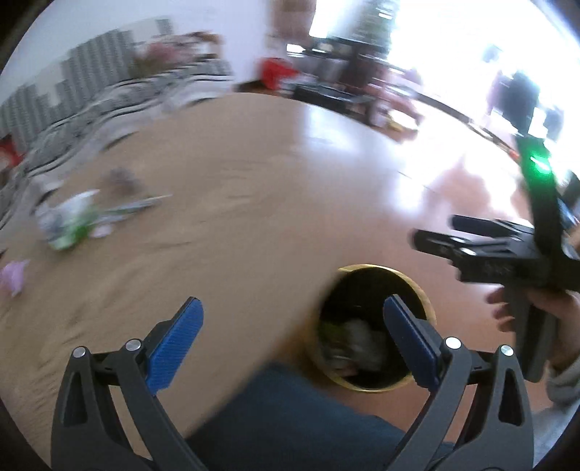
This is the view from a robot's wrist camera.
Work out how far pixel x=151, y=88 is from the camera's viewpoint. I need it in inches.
25.5 in
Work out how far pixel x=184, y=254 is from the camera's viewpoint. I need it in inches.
8.0 in
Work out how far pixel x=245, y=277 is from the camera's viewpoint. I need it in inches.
7.5 in
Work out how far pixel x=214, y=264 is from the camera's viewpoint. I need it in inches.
7.8 in
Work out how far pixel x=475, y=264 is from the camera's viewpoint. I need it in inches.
4.3 in
